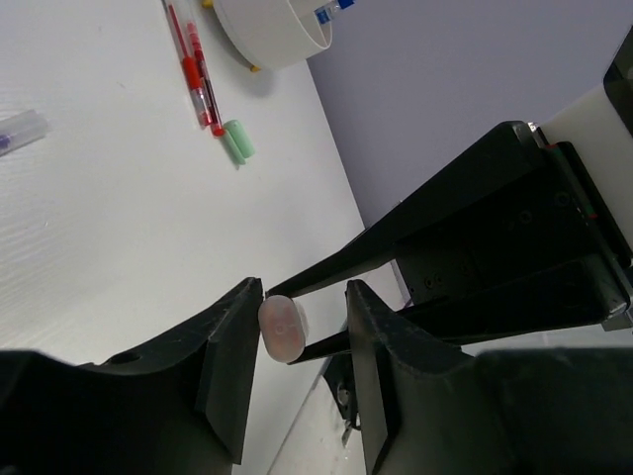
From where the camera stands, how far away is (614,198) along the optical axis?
0.413 feet

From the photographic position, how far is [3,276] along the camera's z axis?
0.198 m

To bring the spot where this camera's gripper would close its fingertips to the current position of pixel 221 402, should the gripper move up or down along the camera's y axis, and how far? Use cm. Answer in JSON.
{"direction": "down", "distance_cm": 1.9}

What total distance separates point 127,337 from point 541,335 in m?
0.425

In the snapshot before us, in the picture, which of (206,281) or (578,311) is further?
(206,281)

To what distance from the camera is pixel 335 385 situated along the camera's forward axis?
0.487 m

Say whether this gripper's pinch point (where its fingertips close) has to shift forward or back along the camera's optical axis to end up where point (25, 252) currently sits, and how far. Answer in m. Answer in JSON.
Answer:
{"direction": "forward", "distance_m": 0.060}

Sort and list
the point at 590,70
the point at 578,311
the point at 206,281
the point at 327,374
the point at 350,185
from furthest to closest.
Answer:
the point at 350,185, the point at 590,70, the point at 327,374, the point at 206,281, the point at 578,311

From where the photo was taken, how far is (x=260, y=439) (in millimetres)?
346

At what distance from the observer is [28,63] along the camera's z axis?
0.233 meters

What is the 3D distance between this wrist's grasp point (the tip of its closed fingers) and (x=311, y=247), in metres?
0.371

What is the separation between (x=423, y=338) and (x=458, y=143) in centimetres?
66.8

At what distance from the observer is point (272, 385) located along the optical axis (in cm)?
38.0

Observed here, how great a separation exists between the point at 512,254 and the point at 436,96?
1.977 ft

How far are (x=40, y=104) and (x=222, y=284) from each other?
18.6 cm

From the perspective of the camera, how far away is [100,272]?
24.6 cm

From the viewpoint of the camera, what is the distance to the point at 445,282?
0.168 m

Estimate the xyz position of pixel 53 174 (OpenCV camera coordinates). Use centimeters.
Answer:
(-16.1, -4.1, 23.2)

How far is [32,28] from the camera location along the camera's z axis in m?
0.241

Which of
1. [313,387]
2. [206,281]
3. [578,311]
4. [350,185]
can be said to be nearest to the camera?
[578,311]

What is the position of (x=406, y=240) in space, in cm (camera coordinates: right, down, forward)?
(3.5, -0.1, 15.6)

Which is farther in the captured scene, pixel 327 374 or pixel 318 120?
pixel 318 120

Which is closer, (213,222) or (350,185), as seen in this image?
(213,222)

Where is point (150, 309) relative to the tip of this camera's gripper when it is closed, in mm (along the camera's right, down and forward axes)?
(-114, 31, 124)

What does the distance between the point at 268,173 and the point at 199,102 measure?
4.75 inches

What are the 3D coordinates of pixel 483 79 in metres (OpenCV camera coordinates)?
(0.271, -0.270, 0.635)

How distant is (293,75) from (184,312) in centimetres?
43.4
